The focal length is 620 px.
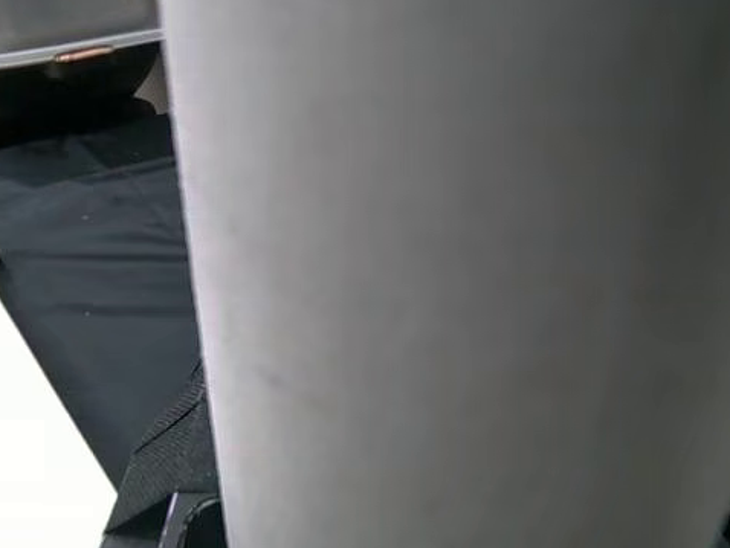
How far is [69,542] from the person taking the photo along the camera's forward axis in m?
0.240

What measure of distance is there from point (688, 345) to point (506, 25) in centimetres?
2.8

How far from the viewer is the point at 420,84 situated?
39 mm

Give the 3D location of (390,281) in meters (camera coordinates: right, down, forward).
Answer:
(0.002, 0.000, 0.045)

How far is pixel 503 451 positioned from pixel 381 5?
0.115ft

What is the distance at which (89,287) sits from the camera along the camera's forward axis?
39.5cm

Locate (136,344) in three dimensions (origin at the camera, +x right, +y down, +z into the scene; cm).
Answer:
(-12.9, 3.9, 34.4)

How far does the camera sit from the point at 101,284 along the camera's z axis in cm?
39.8

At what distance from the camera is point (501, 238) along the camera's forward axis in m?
0.043

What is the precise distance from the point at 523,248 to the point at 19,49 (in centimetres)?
70.5

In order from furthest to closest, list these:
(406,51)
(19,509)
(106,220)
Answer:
(106,220) → (19,509) → (406,51)

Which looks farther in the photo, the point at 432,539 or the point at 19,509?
the point at 19,509

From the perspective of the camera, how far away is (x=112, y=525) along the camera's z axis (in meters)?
0.065

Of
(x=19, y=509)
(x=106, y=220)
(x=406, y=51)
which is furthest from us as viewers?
(x=106, y=220)

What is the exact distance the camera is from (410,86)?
0.039 metres

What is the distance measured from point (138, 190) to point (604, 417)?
52.1 centimetres

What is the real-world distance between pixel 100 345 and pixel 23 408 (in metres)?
0.056

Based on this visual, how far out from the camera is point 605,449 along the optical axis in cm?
5.1

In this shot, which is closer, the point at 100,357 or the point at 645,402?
the point at 645,402

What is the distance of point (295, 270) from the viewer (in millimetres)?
47

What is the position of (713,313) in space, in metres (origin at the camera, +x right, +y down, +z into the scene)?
(0.025, 0.003, 0.046)

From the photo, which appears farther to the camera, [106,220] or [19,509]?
[106,220]

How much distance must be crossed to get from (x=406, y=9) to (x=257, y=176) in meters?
0.016
